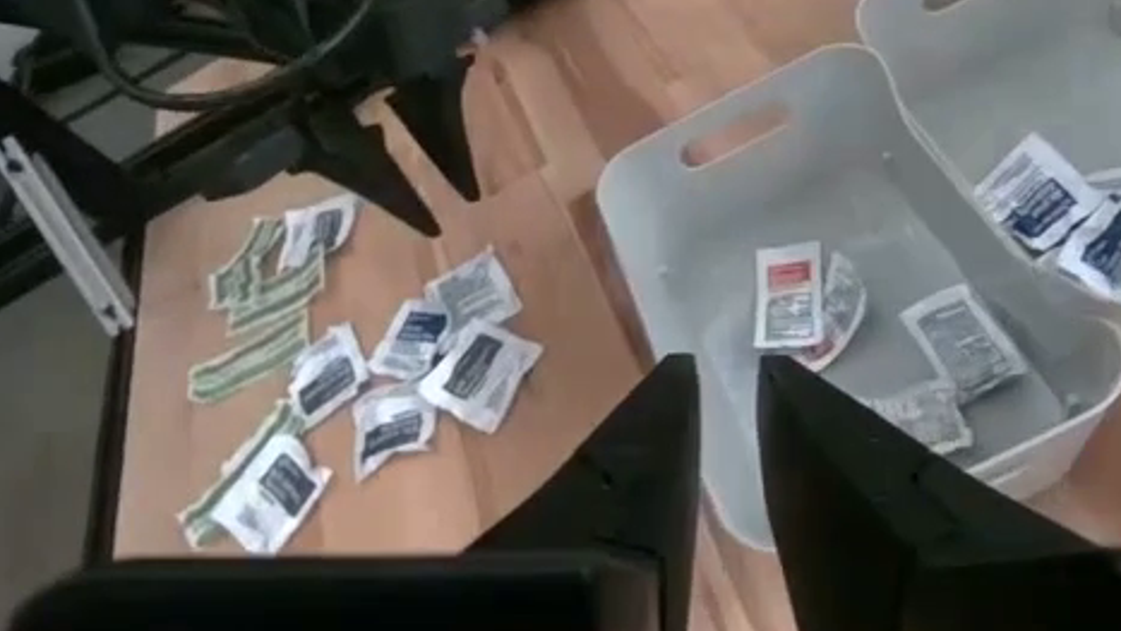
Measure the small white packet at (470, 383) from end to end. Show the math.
Real size ~ 5.0 cm
Endpoints: (454, 414), (500, 330)
Size in pixels = sqrt((500 - 454)**2 + (414 - 330)**2) = 96 px
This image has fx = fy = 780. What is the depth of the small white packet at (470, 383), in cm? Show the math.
Depth = focal length * real size / size in pixels = 780 * 5.0 / 96 = 40.6 cm
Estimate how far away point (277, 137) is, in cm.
33.2
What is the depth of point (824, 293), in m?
0.363
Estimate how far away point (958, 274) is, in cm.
34.8
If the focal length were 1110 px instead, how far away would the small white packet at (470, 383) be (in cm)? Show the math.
Depth = focal length * real size / size in pixels = 1110 * 5.0 / 96 = 57.8 cm
